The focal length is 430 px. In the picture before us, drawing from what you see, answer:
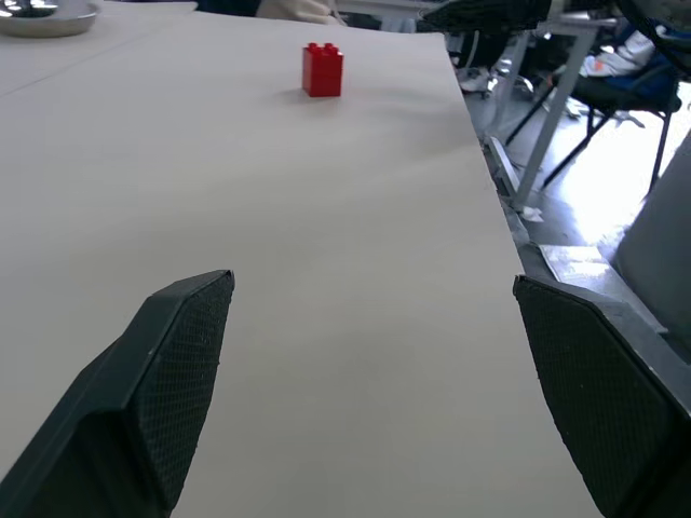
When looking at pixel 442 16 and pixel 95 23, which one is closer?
pixel 442 16

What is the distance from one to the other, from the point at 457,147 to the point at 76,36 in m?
0.49

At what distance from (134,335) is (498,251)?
19.2 centimetres

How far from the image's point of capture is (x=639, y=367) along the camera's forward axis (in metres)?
0.06

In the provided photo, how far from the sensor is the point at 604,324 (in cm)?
7.0

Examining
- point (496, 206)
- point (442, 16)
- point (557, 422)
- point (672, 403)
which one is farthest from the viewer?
point (442, 16)

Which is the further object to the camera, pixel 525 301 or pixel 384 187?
pixel 384 187

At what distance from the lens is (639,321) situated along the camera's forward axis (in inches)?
2.75

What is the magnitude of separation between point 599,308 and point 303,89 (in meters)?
0.38

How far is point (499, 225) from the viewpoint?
0.796 ft

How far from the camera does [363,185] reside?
0.880ft

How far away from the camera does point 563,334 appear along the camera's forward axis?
8.0 cm

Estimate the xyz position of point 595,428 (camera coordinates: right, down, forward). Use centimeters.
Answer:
(4.1, 2.8, 6.9)

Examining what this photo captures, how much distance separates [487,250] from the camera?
222 mm

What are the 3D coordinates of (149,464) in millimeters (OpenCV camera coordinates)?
(-29, 30, 62)

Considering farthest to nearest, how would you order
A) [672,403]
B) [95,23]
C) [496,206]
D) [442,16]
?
[95,23], [442,16], [496,206], [672,403]

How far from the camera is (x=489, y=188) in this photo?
10.88 inches

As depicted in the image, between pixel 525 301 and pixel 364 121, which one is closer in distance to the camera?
pixel 525 301

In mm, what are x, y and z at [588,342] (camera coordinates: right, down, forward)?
(42, 14, 72)

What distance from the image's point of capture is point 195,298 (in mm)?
79

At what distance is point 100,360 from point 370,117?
1.085 ft

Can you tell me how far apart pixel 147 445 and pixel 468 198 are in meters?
0.24

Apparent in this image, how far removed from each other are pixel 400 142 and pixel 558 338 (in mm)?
262
